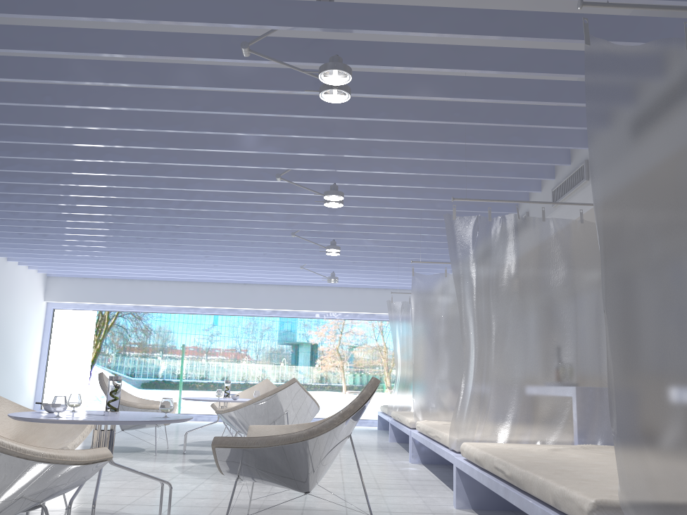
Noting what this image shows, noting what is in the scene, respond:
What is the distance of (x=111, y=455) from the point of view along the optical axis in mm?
2222

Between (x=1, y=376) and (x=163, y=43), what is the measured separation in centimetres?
836

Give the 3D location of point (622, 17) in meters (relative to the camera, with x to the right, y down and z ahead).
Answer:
(1.42, -1.22, 3.16)

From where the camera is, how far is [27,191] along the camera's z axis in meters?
6.17

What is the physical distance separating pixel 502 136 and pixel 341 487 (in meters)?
2.77

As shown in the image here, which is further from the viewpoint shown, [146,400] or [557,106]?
[146,400]

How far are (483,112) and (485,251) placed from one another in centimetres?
93

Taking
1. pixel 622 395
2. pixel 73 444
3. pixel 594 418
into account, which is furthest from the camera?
pixel 594 418

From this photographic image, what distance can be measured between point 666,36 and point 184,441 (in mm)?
5245

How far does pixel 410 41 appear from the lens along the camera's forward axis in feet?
14.3

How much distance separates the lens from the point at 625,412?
179cm

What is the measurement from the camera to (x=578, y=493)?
200 centimetres

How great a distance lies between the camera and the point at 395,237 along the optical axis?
24.9ft

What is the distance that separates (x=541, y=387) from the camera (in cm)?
399

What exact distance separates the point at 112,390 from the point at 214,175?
2.88m

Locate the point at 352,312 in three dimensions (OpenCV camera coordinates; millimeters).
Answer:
(160, 987, 11292)

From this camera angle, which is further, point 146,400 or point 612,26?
point 146,400

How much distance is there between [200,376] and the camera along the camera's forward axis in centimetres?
1275

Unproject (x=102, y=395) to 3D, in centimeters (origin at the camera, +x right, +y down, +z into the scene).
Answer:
(-486, 279, 1264)

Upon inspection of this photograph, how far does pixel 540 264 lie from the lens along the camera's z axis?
13.6 ft

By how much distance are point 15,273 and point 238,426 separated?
6.65 meters

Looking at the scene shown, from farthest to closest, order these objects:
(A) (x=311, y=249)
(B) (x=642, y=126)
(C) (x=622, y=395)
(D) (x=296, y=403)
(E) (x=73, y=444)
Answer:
(A) (x=311, y=249) > (D) (x=296, y=403) > (E) (x=73, y=444) > (B) (x=642, y=126) > (C) (x=622, y=395)
